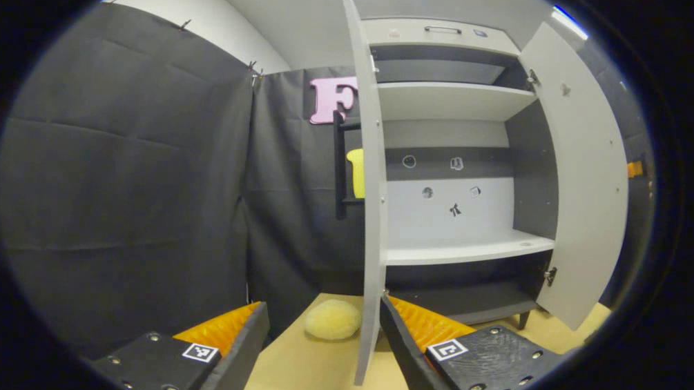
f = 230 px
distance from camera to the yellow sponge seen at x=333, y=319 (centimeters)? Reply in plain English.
59.0 cm from the camera.
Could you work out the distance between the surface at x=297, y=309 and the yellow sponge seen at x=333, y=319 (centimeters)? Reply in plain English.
Around 51.9 cm.
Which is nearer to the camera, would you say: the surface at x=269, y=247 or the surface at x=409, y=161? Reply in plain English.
The surface at x=409, y=161, it seems.
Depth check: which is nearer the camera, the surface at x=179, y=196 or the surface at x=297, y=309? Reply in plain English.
Pretty sure it's the surface at x=179, y=196.
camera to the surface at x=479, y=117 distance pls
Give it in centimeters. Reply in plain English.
Somewhere near 67.1 cm.
